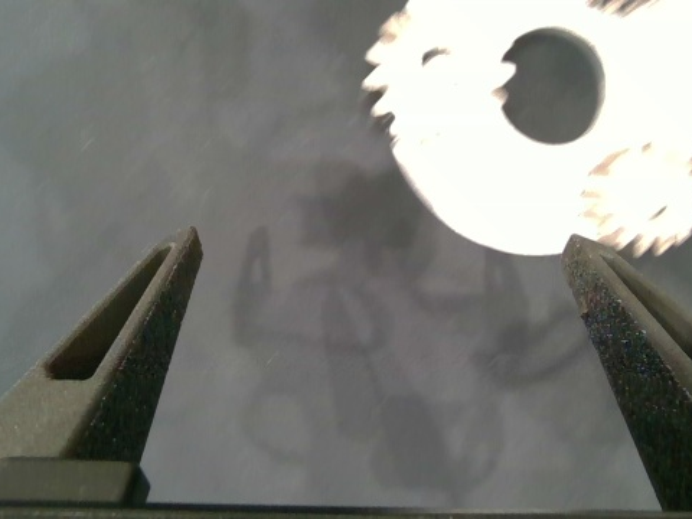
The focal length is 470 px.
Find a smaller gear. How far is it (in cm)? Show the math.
Location: (649, 195)
Endpoints: (635, 256), (658, 148)
Size in the image = √((658 - 635)² + (256 - 148)²) = 110 px
Actual size ≈ 4.2 cm
Depth = focal length × actual size / size in the image = 470 × 4.2 / 110 = 17.9 cm
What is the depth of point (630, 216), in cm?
17.9
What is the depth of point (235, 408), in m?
0.223
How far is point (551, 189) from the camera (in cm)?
20.6
